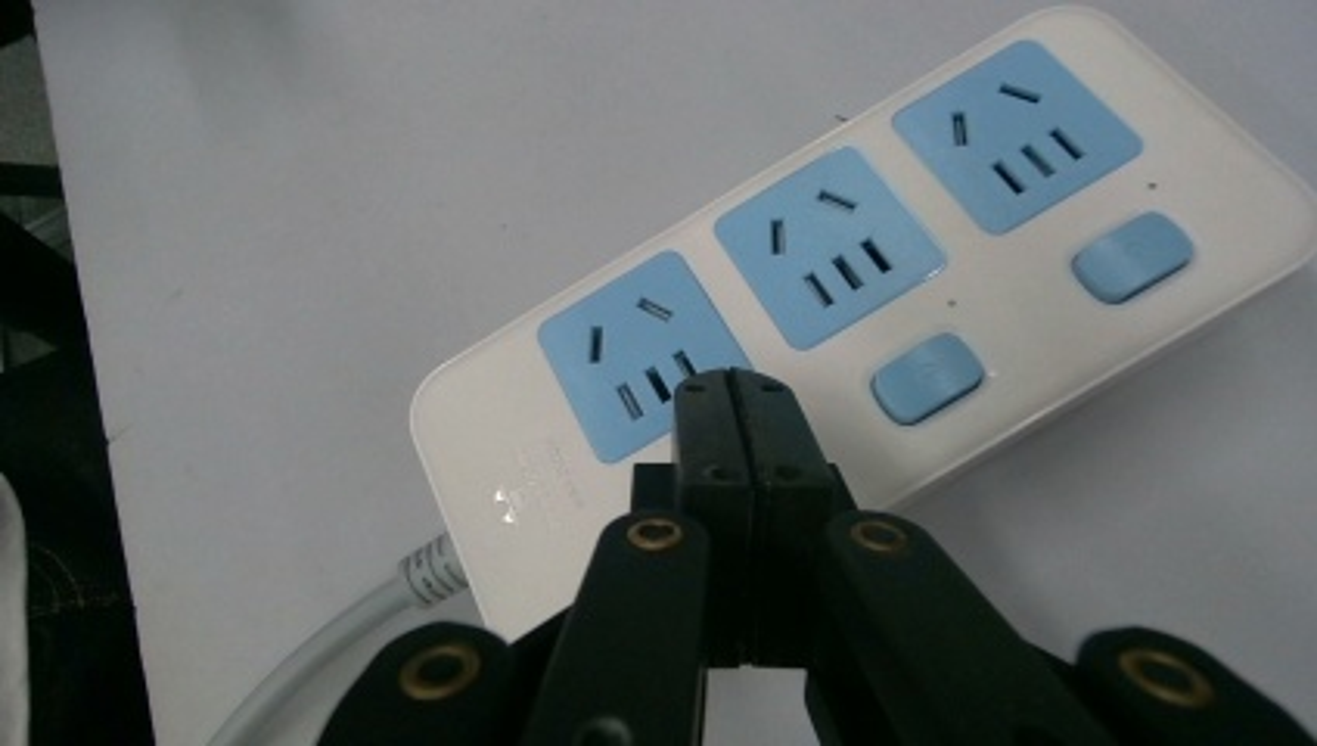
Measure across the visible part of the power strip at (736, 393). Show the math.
Actual size ≈ 16.3 cm
Edge pixels: (462, 555), (1215, 113)
Apparent size = √((1215 - 462)² + (555 - 113)²) = 873 px
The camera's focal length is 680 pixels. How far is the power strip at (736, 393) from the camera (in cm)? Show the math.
Distance = focal length · actual size / apparent size = 680 · 16.3 / 873 = 12.7 cm
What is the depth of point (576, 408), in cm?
13.3
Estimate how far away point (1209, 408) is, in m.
0.14
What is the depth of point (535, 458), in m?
0.13
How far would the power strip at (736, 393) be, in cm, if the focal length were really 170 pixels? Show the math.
Distance = focal length · actual size / apparent size = 170 · 16.3 / 873 = 3.2 cm
